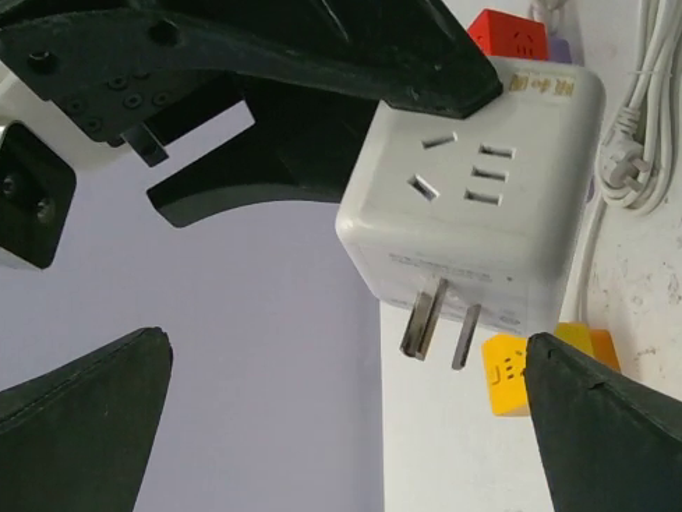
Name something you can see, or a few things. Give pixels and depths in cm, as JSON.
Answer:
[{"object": "adapter", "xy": [476, 200], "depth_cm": 13.8}]

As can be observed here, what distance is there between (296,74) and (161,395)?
0.281 feet

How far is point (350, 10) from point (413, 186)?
47mm

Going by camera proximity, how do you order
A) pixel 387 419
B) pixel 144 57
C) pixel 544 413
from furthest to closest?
pixel 387 419
pixel 144 57
pixel 544 413

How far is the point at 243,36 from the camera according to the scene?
0.150m

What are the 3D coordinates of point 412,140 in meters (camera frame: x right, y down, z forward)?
(0.017, -0.028, 0.147)

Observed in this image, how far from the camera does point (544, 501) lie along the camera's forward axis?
51.4cm

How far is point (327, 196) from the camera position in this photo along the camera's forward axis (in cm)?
21.8

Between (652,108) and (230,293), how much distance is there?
0.559 meters

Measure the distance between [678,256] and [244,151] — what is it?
332 millimetres

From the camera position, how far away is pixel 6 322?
27.89 inches

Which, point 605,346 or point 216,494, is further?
point 216,494

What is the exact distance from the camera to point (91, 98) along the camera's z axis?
0.186 meters

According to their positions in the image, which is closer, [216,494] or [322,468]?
[216,494]

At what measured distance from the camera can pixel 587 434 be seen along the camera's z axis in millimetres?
104

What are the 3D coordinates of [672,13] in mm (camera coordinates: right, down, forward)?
(230, -168, 410)

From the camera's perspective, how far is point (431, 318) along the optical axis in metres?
0.148

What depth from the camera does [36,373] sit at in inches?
27.96
